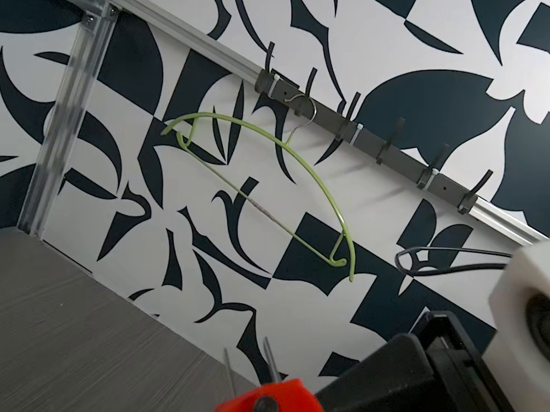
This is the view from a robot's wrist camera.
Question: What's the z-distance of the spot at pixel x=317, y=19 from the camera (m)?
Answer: about 0.637m

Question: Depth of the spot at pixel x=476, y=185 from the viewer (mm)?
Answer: about 578mm

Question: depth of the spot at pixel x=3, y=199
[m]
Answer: about 0.743m

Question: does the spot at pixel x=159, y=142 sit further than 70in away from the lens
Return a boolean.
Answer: false

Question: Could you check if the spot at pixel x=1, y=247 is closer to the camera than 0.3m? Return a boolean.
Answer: false

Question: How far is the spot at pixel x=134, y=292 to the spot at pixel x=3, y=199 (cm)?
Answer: about 27.7cm

